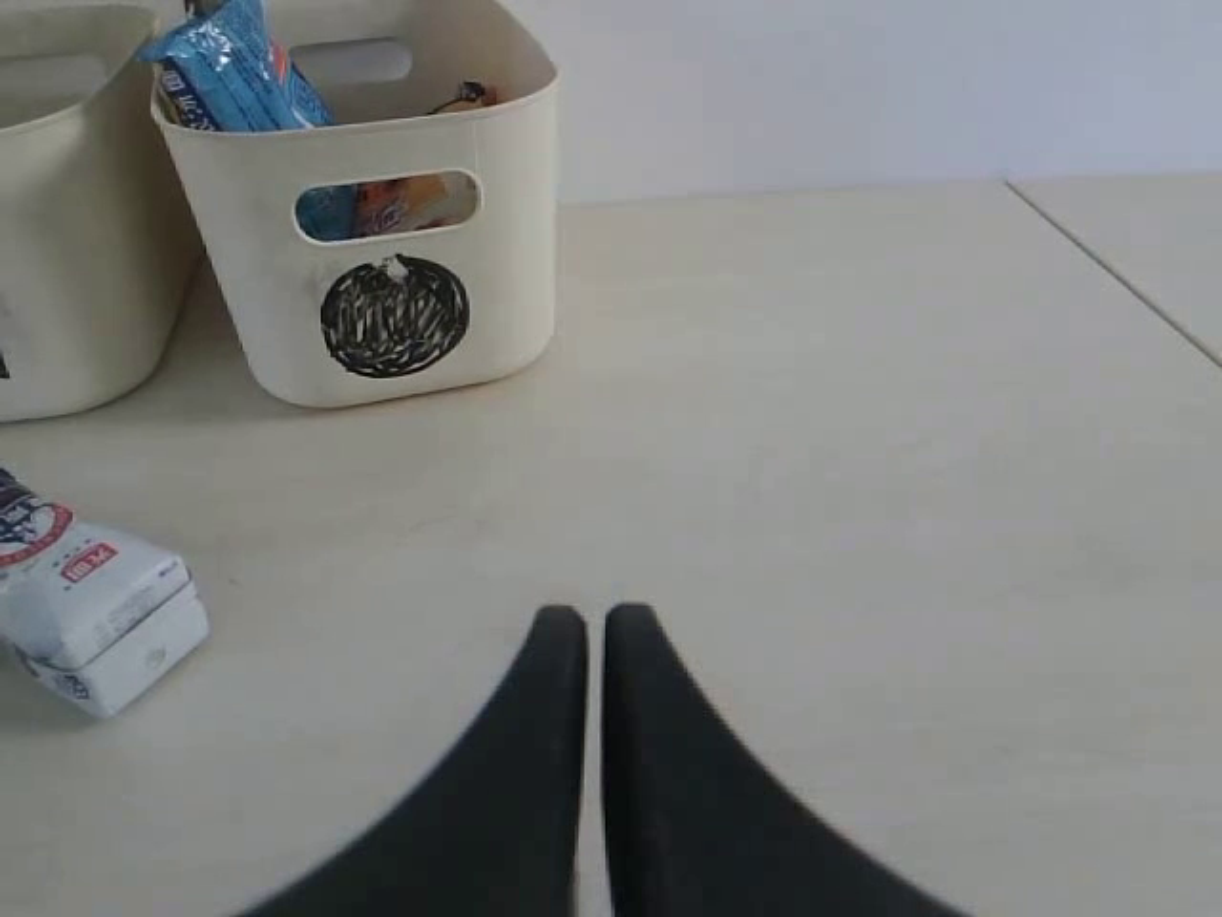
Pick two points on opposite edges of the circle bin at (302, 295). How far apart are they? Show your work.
Actual span ≈ 15.9 cm
Edges: (191, 203), (556, 203)
Span in the image = 556 - 191 = 365 px
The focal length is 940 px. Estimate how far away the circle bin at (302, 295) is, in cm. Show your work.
Depth = focal length · actual span / span in the image = 940 · 15.9 / 365 = 40.9 cm
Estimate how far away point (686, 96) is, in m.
0.628
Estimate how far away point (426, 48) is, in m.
0.589
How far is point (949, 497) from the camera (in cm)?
40.8
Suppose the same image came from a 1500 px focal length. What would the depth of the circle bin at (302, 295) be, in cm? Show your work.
Depth = focal length · actual span / span in the image = 1500 · 15.9 / 365 = 65.3 cm
